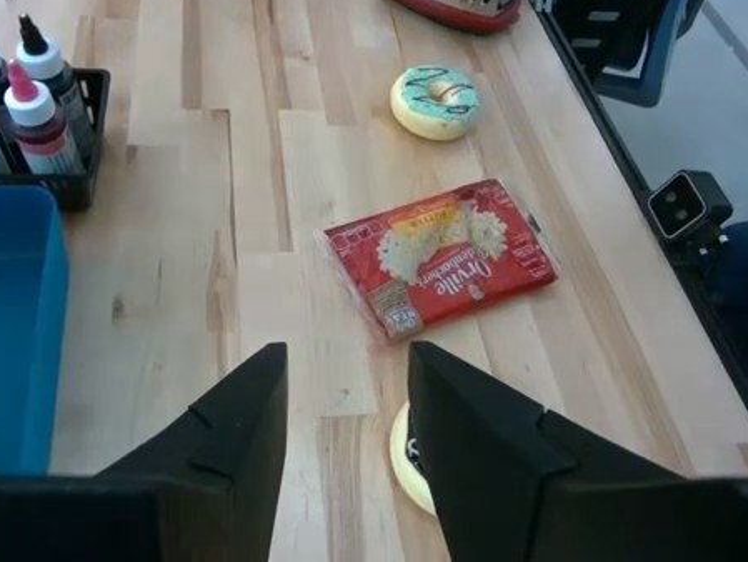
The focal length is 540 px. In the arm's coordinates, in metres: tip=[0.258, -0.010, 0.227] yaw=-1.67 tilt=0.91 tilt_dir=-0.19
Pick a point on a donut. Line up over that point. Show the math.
Donut: at (433, 92)
Where the gripper would land: (276, 518)
Error right in the image: about 0.136 m
Error up in the image: about 0.354 m
Image right, in the arm's axes = (cos(yaw), sin(yaw)) = (cos(-1.67), sin(-1.67)) = (-0.099, -0.995)
Image up, in the arm's axes = (-sin(yaw), cos(yaw)) = (0.995, -0.099)
Move = error right * image right + error up * image up = 0.136 * (-0.099, -0.995) + 0.354 * (0.995, -0.099) = (0.339, -0.170) m
Target = tip + move = (0.258, -0.010) + (0.339, -0.170) = (0.597, -0.180) m
Distance to move = sqrt(0.339^2 + (-0.170)^2) = 0.379 m
Already lined up (within 0.02 m)? 0.379 >= 0.02, so no
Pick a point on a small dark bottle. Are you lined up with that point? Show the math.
Small dark bottle: at (44, 64)
Where the gripper would land: (276, 518)
Error right in the image: about -0.167 m
Error up in the image: about 0.262 m
Image right, in the arm's axes = (cos(yaw), sin(yaw)) = (cos(-1.67), sin(-1.67)) = (-0.099, -0.995)
Image up, in the arm's axes = (-sin(yaw), cos(yaw)) = (0.995, -0.099)
Move = error right * image right + error up * image up = -0.167 * (-0.099, -0.995) + 0.262 * (0.995, -0.099) = (0.277, 0.140) m
Target = tip + move = (0.258, -0.010) + (0.277, 0.140) = (0.535, 0.130) m
Distance to move = sqrt(0.277^2 + 0.140^2) = 0.310 m
Lined up (within 0.02 m)? 0.310 >= 0.02, so no
